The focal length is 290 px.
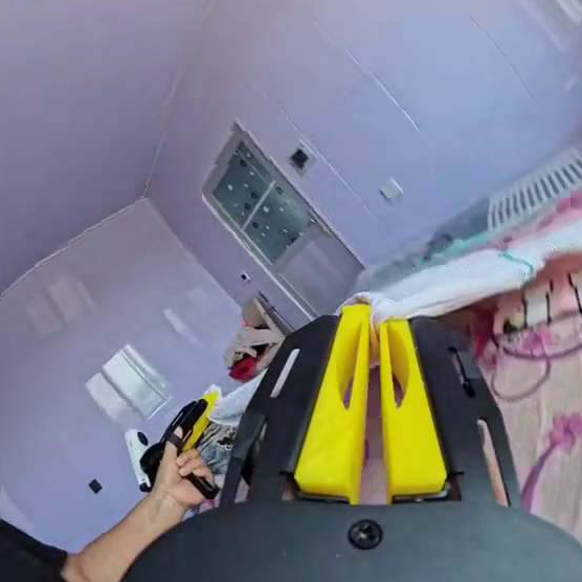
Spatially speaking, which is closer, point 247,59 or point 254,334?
point 247,59

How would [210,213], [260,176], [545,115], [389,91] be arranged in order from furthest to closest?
[210,213], [260,176], [389,91], [545,115]

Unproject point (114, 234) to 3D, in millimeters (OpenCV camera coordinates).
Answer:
(-1921, -596, 2956)

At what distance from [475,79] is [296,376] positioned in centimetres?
151.6

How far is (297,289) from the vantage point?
8.544ft

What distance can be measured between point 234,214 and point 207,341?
1324mm

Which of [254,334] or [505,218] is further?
[254,334]

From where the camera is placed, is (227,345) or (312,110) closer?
(312,110)

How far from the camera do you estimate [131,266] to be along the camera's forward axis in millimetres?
2941

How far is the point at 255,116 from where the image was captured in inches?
71.18

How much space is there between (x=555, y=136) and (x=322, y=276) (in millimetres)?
1803

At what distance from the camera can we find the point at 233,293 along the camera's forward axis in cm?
321.0

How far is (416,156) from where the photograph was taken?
1.340m

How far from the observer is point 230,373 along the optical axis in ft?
9.356

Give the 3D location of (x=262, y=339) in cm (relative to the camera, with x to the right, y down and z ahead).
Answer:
(-27.8, 44.9, 278.3)

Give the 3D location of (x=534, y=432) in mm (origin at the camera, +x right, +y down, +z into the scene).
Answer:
(276, 169, 238)

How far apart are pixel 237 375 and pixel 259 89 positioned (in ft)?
7.705

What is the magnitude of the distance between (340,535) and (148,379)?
9.969 feet

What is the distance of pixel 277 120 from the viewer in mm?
1730

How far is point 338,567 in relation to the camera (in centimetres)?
3.6

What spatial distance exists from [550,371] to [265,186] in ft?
6.931

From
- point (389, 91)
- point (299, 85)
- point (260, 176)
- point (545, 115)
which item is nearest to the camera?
point (545, 115)

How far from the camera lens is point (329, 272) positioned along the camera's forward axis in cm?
222.7
